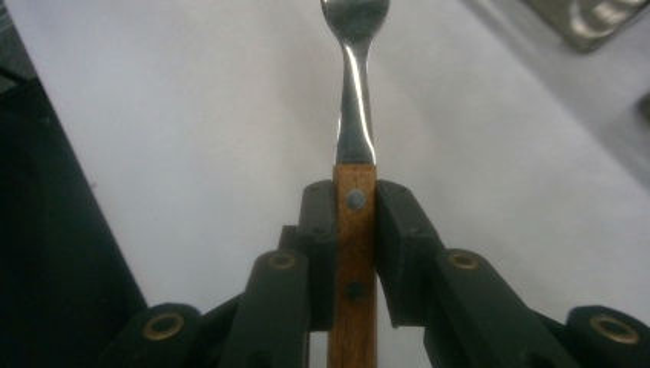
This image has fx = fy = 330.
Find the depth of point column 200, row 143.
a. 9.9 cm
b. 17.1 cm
b. 17.1 cm
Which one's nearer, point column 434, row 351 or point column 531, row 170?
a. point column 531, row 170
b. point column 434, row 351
b. point column 434, row 351
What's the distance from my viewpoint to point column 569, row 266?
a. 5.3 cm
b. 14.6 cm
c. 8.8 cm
b. 14.6 cm
